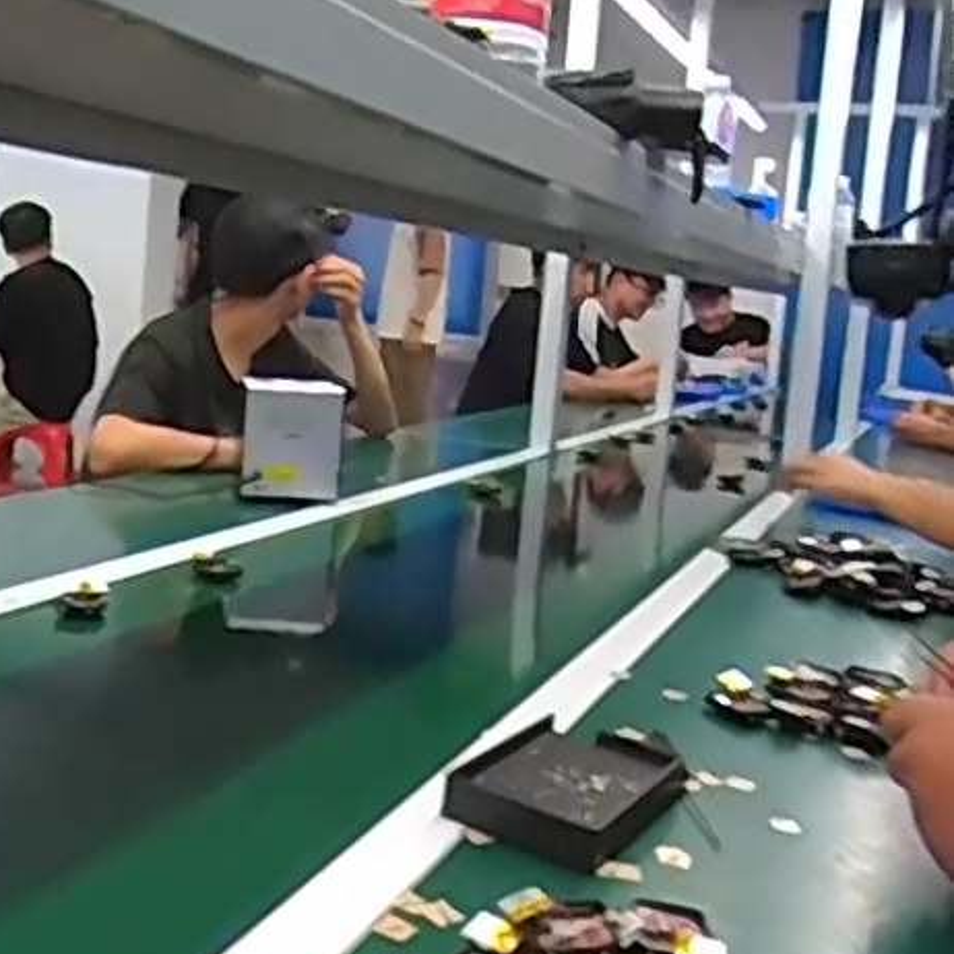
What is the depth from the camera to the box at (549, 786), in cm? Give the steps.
Opposite edges: (447, 775), (671, 808)
True size across the view ≈ 13.0 cm
Size in the image = √((671 − 447)² + (808 − 775)²) = 226 px
Focal length ≈ 1200 px
Depth = focal length × true size / size in the image = 1200 × 13.0 / 226 = 69.0 cm
